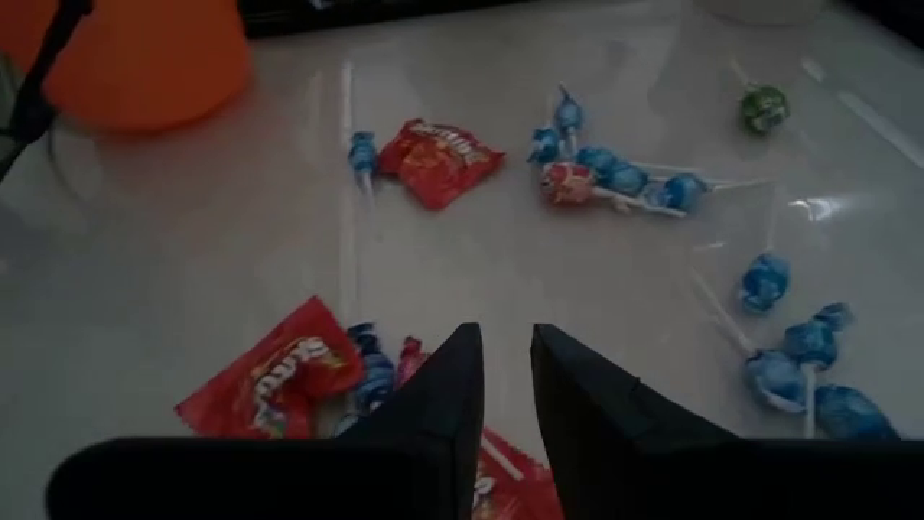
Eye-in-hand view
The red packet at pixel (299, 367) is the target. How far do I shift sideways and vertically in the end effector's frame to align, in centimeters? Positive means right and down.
-8.5, 6.1

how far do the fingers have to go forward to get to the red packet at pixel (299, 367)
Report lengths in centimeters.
8.3

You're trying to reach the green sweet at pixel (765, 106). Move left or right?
right

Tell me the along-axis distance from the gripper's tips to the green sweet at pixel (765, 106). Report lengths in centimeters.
23.3

